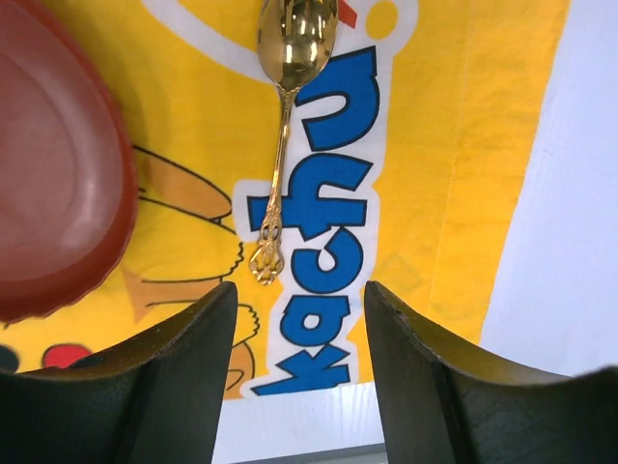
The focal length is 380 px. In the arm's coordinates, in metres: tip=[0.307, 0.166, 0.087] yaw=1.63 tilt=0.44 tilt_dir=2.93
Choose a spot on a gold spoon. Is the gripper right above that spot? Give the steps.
Gold spoon: at (296, 33)
Where the gripper would land: (285, 216)
Gap right in the image ≈ 0.003 m
Gap up in the image ≈ 0.090 m
Image right, in the arm's axes = (cos(yaw), sin(yaw)) = (cos(1.63), sin(1.63)) = (-0.059, 0.998)
Image up, in the arm's axes = (-sin(yaw), cos(yaw)) = (-0.998, -0.059)
Move = gap right × image right + gap up × image up = 0.003 × (-0.059, 0.998) + 0.090 × (-0.998, -0.059) = (-0.090, -0.002) m
New position = tip + move = (0.307, 0.166) + (-0.090, -0.002) = (0.217, 0.164) m
Distance to move = √((-0.090)² + (-0.002)²) = 0.090 m
Lined up (within 0.02 m)? 0.090 ≥ 0.02, so no
